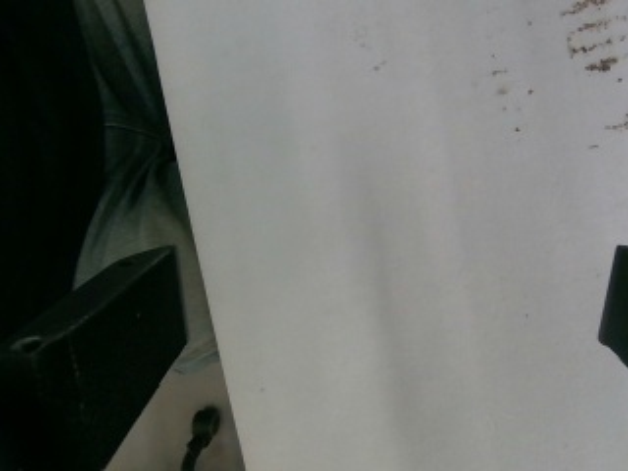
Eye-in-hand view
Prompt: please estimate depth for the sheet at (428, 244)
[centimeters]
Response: Looks like 22.8 centimeters.

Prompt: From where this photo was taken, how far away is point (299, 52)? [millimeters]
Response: About 239 millimeters from the camera.

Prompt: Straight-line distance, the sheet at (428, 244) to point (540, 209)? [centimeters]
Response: Around 6.3 centimeters.

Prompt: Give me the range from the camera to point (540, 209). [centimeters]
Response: I'd estimate 21.8 centimeters.

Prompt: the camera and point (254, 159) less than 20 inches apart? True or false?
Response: True.

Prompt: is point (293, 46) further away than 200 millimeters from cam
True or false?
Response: True.

